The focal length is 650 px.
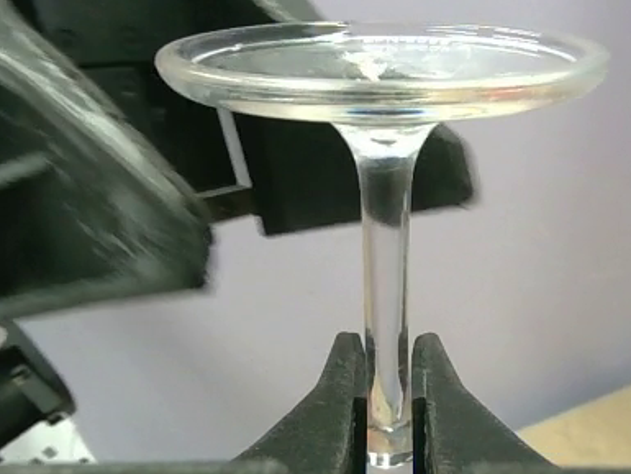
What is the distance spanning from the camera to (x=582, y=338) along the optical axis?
72.4cm

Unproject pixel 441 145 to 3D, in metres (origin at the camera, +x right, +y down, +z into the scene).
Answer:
(0.025, -0.018, 0.125)

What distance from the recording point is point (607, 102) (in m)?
0.636

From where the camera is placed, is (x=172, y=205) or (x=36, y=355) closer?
(x=172, y=205)

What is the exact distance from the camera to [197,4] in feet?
0.586

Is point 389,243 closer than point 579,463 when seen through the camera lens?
Yes

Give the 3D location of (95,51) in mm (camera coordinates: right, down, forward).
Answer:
(-52, -44, 164)

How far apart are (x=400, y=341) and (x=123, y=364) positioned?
61.6 centimetres

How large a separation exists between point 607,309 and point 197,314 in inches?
18.15

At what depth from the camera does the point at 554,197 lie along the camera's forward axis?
0.664m

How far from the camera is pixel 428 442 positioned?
8.3 cm

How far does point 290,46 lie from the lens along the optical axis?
12.2 centimetres

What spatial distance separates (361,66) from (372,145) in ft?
0.086

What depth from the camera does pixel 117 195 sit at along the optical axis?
0.315ft

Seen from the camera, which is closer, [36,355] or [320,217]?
[320,217]

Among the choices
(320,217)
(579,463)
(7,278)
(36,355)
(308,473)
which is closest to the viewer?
(308,473)

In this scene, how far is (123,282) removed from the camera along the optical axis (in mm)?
100

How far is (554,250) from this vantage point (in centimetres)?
68.3

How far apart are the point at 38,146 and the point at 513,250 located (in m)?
0.624

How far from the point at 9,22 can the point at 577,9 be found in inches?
23.73

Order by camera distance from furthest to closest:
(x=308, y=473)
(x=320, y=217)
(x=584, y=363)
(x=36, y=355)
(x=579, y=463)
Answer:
(x=584, y=363)
(x=579, y=463)
(x=36, y=355)
(x=320, y=217)
(x=308, y=473)

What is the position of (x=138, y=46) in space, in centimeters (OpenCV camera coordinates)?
(-4.4, -4.7, 17.0)

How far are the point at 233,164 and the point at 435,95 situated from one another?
11.8cm
